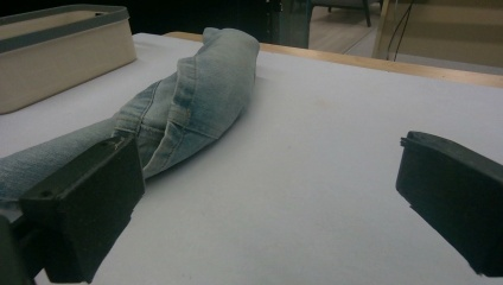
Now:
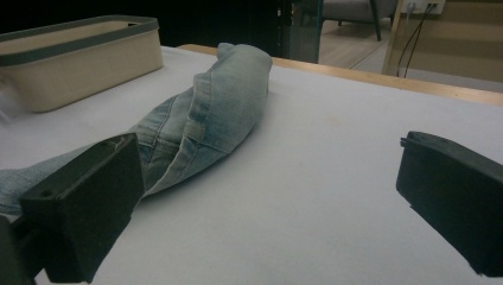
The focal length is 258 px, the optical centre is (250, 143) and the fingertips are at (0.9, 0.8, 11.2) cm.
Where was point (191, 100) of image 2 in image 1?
[175, 85]
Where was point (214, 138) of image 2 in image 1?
[200, 123]
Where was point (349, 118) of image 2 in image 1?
[338, 101]
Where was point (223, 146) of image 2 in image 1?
[210, 132]
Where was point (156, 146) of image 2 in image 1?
[139, 132]
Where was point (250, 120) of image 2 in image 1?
[238, 105]
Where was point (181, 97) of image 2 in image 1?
[165, 82]
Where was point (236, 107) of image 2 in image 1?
[222, 91]
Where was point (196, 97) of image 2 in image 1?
[180, 82]
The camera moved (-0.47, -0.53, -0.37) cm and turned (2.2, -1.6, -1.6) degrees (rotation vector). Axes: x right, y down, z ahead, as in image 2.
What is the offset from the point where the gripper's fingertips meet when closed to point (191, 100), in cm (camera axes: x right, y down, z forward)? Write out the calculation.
Same point in image 1: (175, 85)
Lens distortion: small
With the camera's turn undone = (175, 85) rotated by (-2.2, 1.6, 1.6) degrees = (185, 94)
Parallax in x = 185 - 191 = -6 px, too small to triangulate
Depth ≈ 24.2 cm
Right of the camera = (x - centre x) · depth / focal length = (191 - 250) · 24.2 / 258 = -5.5 cm
Down from the camera = (y - centre y) · depth / focal length = (100 - 143) · 24.2 / 258 = -4.0 cm
From the fingertips = (right, down, depth) - fingertips = (-5.5, -4.0, 24.2) - (0.9, 0.8, 11.2) = (-6.4, -4.8, 13.0) cm
Would the fingertips close on that exact spot? no
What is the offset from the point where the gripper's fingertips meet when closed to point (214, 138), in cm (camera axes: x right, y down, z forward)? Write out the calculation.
Same point in image 1: (200, 123)
Lens distortion: small
With the camera's turn undone = (200, 123) rotated by (-2.2, 1.6, 1.6) degrees = (208, 132)
Parallax in x = 208 - 214 = -6 px, too small to triangulate
Depth ≈ 24.1 cm
Right of the camera = (x - centre x) · depth / focal length = (214 - 250) · 24.1 / 258 = -3.4 cm
Down from the camera = (y - centre y) · depth / focal length = (138 - 143) · 24.1 / 258 = -0.5 cm
From the fingertips = (right, down, depth) - fingertips = (-3.4, -0.5, 24.1) - (0.9, 0.8, 11.2) = (-4.3, -1.3, 12.9) cm
Would the fingertips close on that exact spot? no
